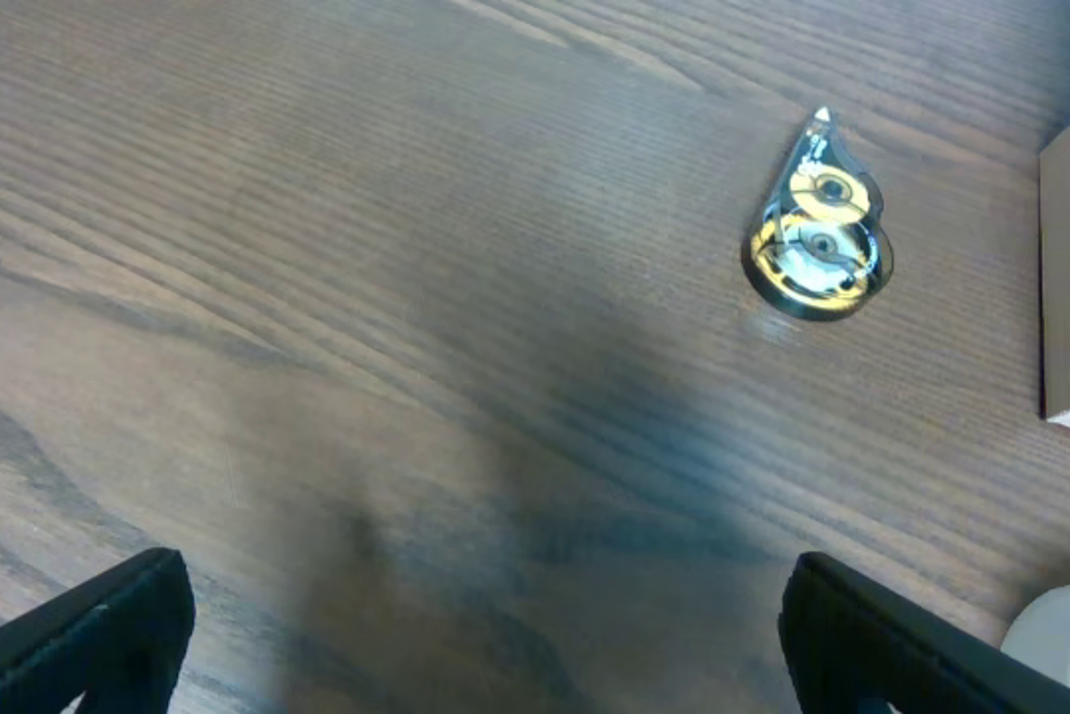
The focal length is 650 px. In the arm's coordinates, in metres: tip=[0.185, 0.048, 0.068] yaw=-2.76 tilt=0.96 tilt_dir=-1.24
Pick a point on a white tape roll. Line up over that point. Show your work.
White tape roll: at (1057, 641)
Going straight down, the gripper lands at: (455, 640)
Gap right in the picture ≈ 0.145 m
Gap up in the picture ≈ -0.001 m
Picture right, in the arm's axes = (cos(yaw), sin(yaw)) = (cos(-2.76), sin(-2.76)) = (-0.928, -0.372)
Picture up, in the arm's axes = (-sin(yaw), cos(yaw)) = (0.372, -0.928)
Move = gap right · picture right + gap up · picture up = 0.145 · (-0.928, -0.372) + (-0.001) · (0.372, -0.928) = (-0.135, -0.053) m
Goal = tip + move = (0.185, 0.048) + (-0.135, -0.053) = (0.050, -0.005) m
Length of the move = √((-0.135)² + (-0.053)²) = 0.145 m
Lined up already (within 0.02 m)? 0.145 ≥ 0.02, so no
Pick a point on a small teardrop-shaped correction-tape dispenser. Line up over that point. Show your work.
Small teardrop-shaped correction-tape dispenser: at (815, 248)
Going straight down, the gripper lands at: (455, 640)
Gap right in the picture ≈ 0.118 m
Gap up in the picture ≈ 0.123 m
Picture right, in the arm's axes = (cos(yaw), sin(yaw)) = (cos(-2.76), sin(-2.76)) = (-0.928, -0.372)
Picture up, in the arm's axes = (-sin(yaw), cos(yaw)) = (0.372, -0.928)
Move = gap right · picture right + gap up · picture up = 0.118 · (-0.928, -0.372) + 0.123 · (0.372, -0.928) = (-0.064, -0.158) m
Goal = tip + move = (0.185, 0.048) + (-0.064, -0.158) = (0.121, -0.110) m
Length of the move = √((-0.064)² + (-0.158)²) = 0.170 m
Lined up already (within 0.02 m)? 0.170 ≥ 0.02, so no
